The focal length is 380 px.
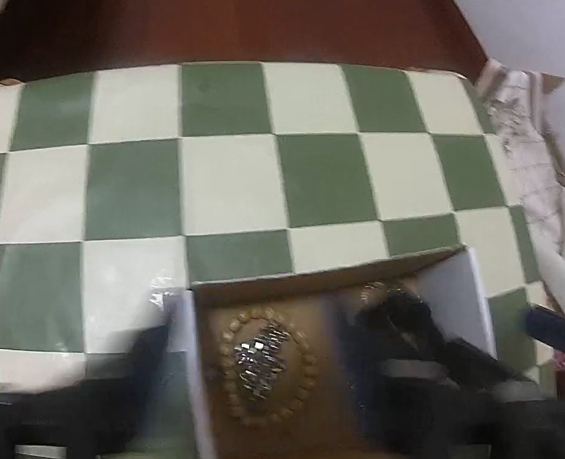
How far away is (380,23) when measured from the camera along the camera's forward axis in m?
1.02

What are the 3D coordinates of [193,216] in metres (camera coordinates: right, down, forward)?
(-0.064, -0.009, 0.268)

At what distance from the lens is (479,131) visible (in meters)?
0.35

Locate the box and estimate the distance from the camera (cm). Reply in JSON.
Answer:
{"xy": [314, 280], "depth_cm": 22.1}

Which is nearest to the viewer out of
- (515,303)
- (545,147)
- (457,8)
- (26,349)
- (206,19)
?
(26,349)

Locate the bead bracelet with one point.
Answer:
(268, 372)

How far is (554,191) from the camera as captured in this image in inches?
25.96

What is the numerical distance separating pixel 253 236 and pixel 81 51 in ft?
2.77

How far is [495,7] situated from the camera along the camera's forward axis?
0.86m

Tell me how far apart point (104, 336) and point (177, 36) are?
0.86 m

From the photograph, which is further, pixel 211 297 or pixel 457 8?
pixel 457 8

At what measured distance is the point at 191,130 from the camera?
11.33 inches

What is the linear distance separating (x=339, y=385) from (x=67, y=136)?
0.28 m

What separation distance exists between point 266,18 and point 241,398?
981 millimetres

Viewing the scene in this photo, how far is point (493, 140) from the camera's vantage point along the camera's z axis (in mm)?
355

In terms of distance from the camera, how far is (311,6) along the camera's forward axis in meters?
0.98

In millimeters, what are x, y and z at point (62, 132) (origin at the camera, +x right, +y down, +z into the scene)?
(-180, -77, 265)

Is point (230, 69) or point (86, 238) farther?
point (230, 69)

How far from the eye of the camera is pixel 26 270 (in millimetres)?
230
